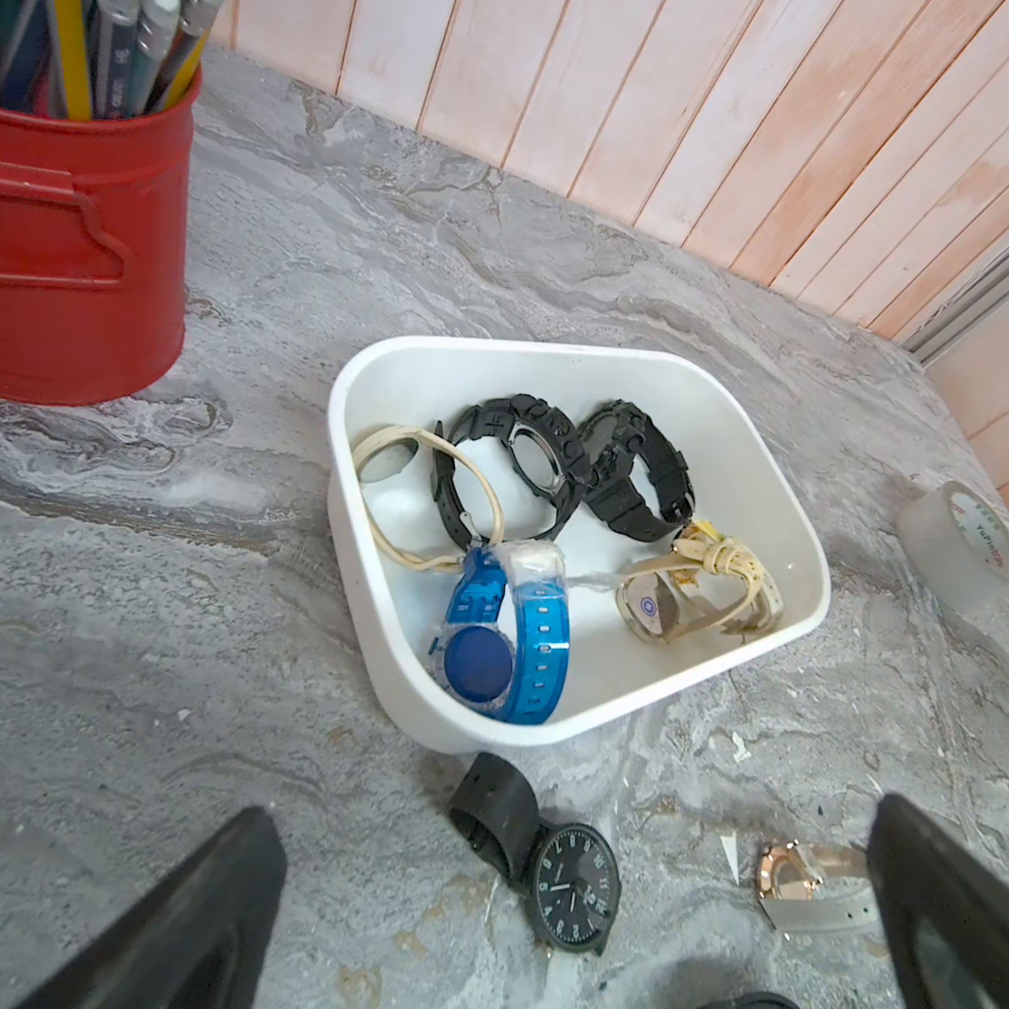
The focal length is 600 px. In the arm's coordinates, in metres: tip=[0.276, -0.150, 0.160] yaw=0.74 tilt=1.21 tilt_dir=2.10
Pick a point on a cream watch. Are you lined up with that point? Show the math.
Cream watch: pixel (418, 496)
Going straight down, the gripper lands at: (358, 922)
Gap right in the picture ~ -0.008 m (as if seen from straight overhead; perspective puts the point's pixel right of the landing spot)
Gap up in the picture ~ 0.157 m
Picture right, in the arm's axes = (cos(yaw), sin(yaw)) = (cos(0.74), sin(0.74)) = (0.738, 0.674)
Picture up, in the arm's axes = (-sin(yaw), cos(yaw)) = (-0.674, 0.738)
Move = gap right * picture right + gap up * picture up = -0.008 * (0.738, 0.674) + 0.157 * (-0.674, 0.738) = (-0.112, 0.110) m
Target = tip + move = (0.276, -0.150) + (-0.112, 0.110) = (0.164, -0.040) m
Distance to move = sqrt((-0.112)**2 + 0.110**2) = 0.157 m
Lined up (within 0.02 m)? 0.157 >= 0.02, so no
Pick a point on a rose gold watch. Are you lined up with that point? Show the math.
Rose gold watch: pixel (800, 873)
Going straight down, the gripper lands at: (358, 922)
Gap right in the picture ~ 0.198 m
Gap up in the picture ~ 0.025 m
Picture right, in the arm's axes = (cos(yaw), sin(yaw)) = (cos(0.74), sin(0.74)) = (0.738, 0.674)
Picture up, in the arm's axes = (-sin(yaw), cos(yaw)) = (-0.674, 0.738)
Move = gap right * picture right + gap up * picture up = 0.198 * (0.738, 0.674) + 0.025 * (-0.674, 0.738) = (0.129, 0.152) m
Target = tip + move = (0.276, -0.150) + (0.129, 0.152) = (0.405, 0.002) m
Distance to move = sqrt(0.129**2 + 0.152**2) = 0.199 m
Lined up (within 0.02 m)? 0.199 >= 0.02, so no
